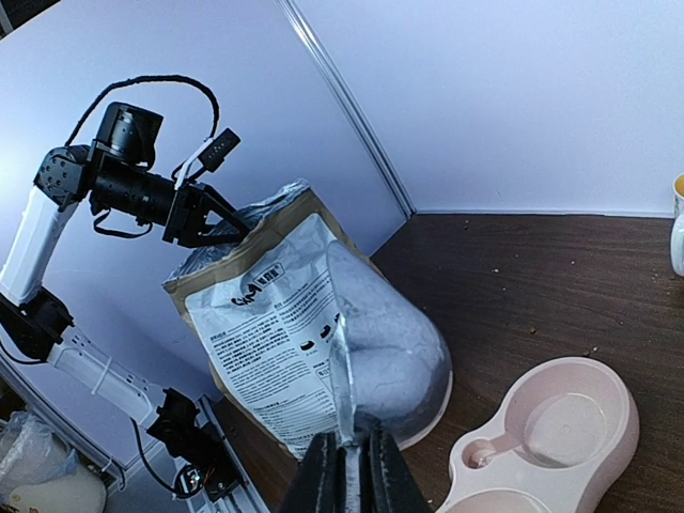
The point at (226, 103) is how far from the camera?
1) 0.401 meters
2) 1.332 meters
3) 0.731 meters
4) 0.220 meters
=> 3
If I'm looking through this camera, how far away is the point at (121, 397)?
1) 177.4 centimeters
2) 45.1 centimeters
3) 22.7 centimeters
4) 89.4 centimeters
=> 2
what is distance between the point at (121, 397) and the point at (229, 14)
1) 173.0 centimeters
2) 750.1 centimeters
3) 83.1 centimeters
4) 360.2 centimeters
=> 3
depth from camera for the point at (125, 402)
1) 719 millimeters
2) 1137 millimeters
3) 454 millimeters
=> 3
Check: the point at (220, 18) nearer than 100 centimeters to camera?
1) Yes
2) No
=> 1
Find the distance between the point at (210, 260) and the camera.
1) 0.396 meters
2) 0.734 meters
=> 1
